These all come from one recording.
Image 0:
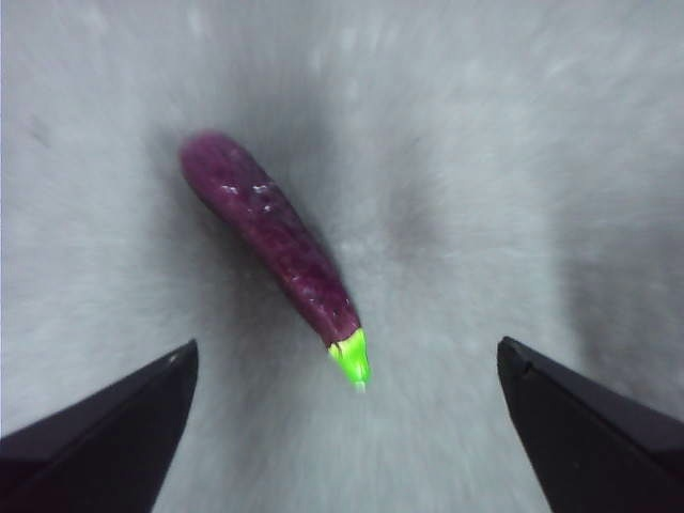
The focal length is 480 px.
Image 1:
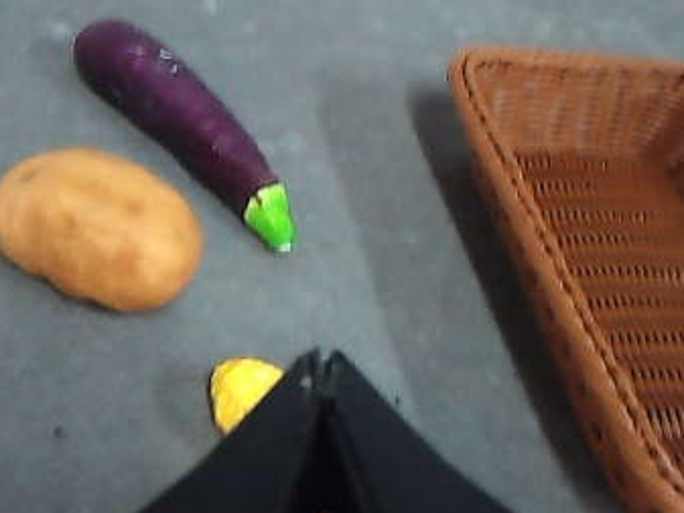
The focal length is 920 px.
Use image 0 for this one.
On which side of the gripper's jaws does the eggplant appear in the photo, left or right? left
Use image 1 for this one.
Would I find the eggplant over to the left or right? left
